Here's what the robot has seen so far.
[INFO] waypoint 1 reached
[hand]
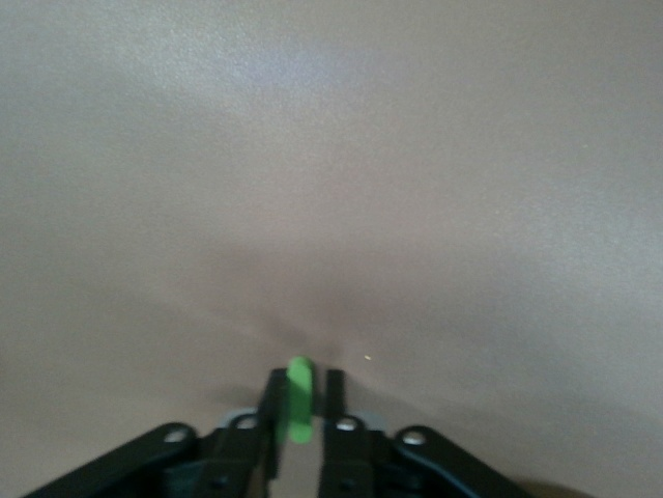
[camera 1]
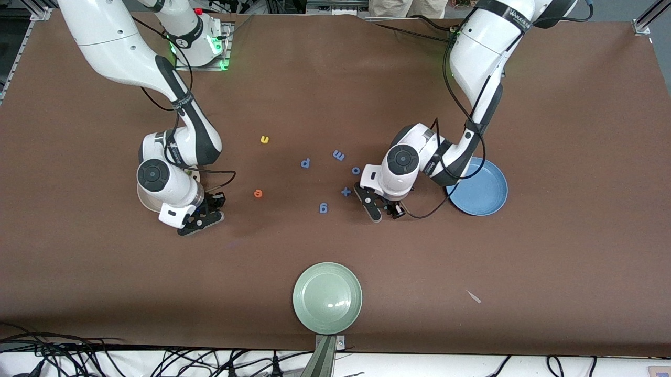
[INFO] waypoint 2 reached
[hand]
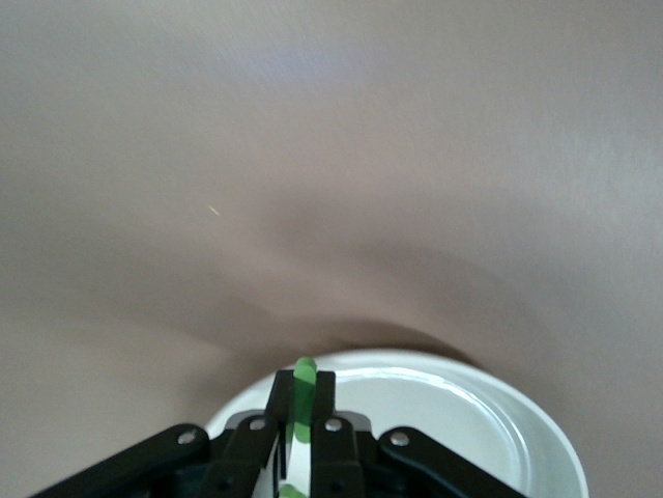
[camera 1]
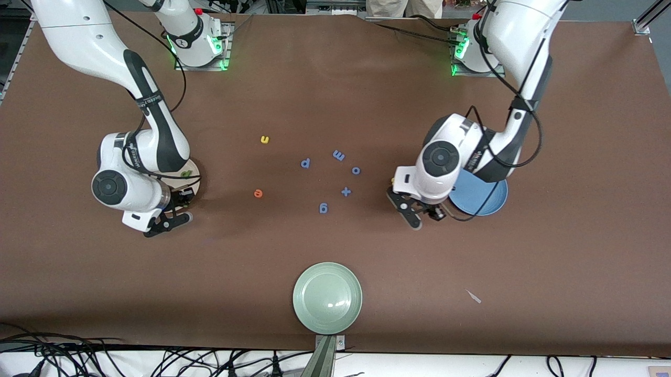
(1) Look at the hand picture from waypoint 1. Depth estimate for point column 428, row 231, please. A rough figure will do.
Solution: About 149 mm
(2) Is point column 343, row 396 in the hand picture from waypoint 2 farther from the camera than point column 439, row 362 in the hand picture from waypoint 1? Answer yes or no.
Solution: Yes
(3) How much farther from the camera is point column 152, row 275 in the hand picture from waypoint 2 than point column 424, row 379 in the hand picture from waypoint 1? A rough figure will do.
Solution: 32 mm
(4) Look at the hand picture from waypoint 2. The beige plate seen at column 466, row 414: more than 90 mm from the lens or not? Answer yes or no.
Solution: Yes
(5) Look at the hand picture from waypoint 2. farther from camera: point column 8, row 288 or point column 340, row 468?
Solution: Point column 8, row 288
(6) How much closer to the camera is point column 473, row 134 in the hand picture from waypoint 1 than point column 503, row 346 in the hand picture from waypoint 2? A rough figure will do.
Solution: 51 mm
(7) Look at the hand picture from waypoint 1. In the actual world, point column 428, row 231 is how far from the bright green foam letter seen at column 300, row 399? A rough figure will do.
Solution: About 78 mm
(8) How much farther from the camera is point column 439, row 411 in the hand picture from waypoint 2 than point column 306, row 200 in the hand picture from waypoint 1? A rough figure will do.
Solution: 52 mm
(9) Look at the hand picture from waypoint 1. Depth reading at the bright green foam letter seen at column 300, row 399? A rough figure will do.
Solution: About 147 mm
